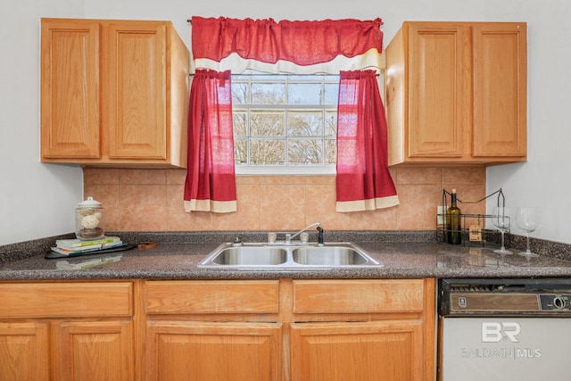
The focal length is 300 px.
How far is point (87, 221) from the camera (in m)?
1.789
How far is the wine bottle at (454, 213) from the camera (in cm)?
198.4
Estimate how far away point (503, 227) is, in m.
1.692
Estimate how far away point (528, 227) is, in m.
1.585
